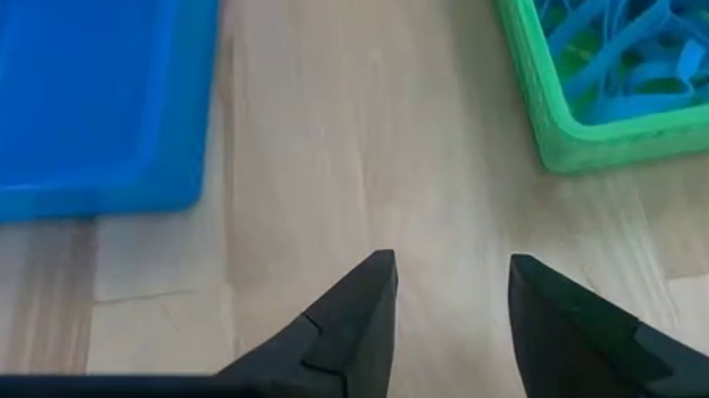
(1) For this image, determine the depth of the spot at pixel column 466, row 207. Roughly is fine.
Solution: 17 centimeters
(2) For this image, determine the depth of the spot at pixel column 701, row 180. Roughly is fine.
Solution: 16 centimeters
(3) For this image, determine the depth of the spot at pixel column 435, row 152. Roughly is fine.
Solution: 18 centimeters
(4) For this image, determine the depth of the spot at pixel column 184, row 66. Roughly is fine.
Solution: 17 centimeters
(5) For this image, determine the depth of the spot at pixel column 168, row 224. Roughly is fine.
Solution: 18 centimeters
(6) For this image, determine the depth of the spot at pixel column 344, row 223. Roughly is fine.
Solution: 17 centimeters
